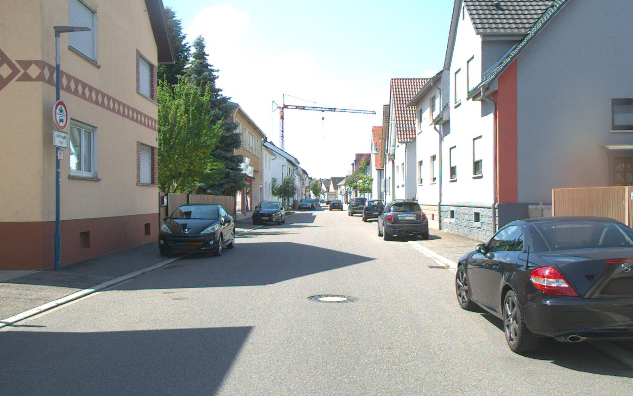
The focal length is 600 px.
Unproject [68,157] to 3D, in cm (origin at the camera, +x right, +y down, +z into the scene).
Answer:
(-564, -88, 1372)

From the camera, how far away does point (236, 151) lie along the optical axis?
42.4 meters

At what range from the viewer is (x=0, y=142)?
12357mm

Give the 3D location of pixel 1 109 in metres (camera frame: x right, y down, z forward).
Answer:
(-6.43, -1.73, 12.34)

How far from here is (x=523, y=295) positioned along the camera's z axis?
578 centimetres

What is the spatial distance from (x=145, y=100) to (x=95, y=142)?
16.4 ft

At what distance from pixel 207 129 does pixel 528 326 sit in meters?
23.5

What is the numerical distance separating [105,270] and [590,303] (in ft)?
35.0

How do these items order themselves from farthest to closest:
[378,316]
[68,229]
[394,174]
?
[394,174]
[68,229]
[378,316]

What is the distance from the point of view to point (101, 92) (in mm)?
15803

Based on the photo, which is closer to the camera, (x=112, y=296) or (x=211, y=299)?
(x=211, y=299)

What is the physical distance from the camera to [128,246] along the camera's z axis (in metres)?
18.2

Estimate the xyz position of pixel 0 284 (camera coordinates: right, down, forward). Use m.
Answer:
(-5.53, 1.45, 10.59)

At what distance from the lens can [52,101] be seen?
12.8 meters

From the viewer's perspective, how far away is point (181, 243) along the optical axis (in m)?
16.3

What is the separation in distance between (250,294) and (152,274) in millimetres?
4251

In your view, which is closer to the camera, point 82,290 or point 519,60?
point 82,290

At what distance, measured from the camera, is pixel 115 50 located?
17055 mm

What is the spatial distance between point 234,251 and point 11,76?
791 centimetres

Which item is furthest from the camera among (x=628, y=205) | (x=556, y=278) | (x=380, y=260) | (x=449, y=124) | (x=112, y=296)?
(x=449, y=124)

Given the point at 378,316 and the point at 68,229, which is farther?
the point at 68,229

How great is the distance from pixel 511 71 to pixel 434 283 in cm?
1006

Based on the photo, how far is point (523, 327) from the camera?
5820mm
